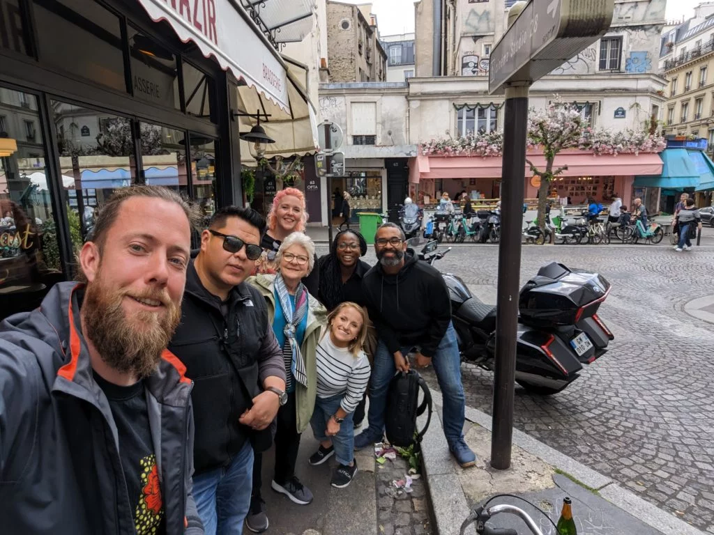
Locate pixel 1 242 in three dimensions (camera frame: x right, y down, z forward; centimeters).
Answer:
(-188, -13, 220)

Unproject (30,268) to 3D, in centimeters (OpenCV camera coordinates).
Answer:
(-186, 1, 238)

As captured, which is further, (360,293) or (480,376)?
(480,376)

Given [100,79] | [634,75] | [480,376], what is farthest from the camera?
[634,75]

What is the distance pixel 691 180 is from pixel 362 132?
615 inches

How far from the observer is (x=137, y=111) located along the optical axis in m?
3.26

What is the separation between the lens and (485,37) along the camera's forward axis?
72.1 ft

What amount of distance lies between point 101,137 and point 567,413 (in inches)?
182

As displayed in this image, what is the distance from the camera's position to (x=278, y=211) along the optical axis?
3.32 metres

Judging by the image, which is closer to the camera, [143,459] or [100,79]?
[143,459]

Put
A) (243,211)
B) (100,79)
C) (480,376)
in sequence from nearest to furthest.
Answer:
1. (243,211)
2. (100,79)
3. (480,376)

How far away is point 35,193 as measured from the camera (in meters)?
2.34

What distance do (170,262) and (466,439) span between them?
9.75ft

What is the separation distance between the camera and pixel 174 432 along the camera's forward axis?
1266 mm

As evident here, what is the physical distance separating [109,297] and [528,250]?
546 inches

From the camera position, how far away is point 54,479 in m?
0.92

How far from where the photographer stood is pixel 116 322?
106 centimetres

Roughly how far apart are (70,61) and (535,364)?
13.8 ft

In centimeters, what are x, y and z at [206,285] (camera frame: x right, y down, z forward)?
(-68, 8, 188)

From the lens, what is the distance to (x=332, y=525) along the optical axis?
8.70 ft

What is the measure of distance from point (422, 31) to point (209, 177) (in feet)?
96.2

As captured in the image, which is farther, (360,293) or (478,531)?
(360,293)

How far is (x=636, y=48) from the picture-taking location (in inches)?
811
